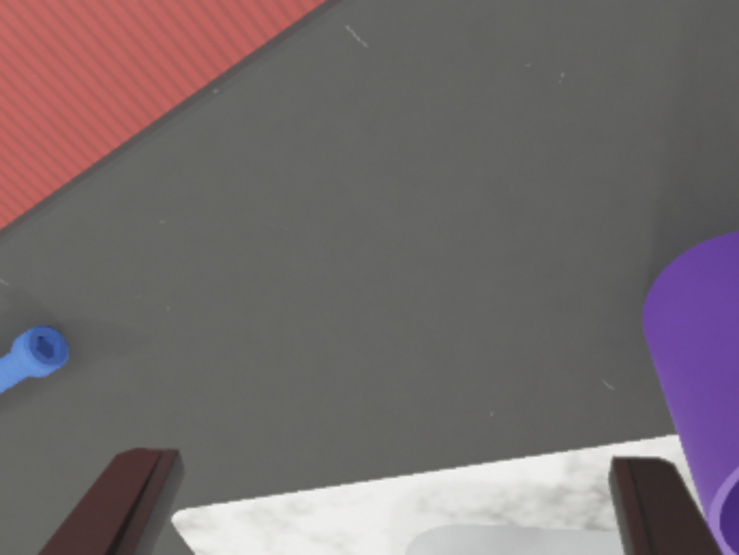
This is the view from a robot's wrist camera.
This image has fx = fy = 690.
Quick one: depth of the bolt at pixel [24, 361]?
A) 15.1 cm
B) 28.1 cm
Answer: B
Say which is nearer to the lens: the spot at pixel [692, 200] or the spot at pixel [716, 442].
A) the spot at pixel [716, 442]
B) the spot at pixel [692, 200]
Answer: A
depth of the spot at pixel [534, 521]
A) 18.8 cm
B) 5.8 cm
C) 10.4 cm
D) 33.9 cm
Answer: D
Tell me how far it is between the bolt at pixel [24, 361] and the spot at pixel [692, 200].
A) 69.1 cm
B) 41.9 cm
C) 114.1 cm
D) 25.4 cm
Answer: D
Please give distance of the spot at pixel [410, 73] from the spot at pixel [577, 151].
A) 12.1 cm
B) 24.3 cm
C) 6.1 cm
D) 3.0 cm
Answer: C
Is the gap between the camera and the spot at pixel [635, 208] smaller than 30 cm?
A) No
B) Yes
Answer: B
